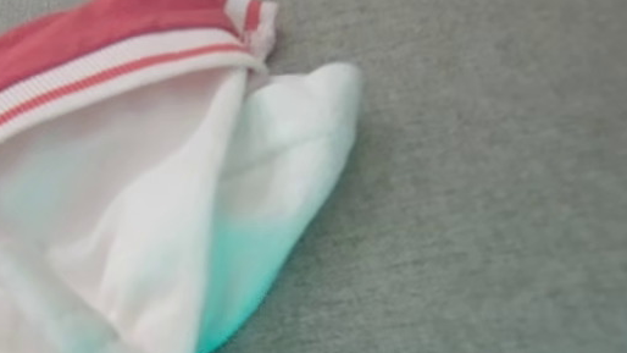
(1) depth of point (495, 132)
Solution: About 12.8 centimeters.
(2) Depth to point (145, 235), please.
Solution: The depth is 9.8 centimeters.
(3) What's the depth to point (347, 203)?
Solution: Looks like 11.8 centimeters.
(4) What distance separates point (283, 82) from the camera?
Solution: It's roughly 12.5 centimeters from the lens.
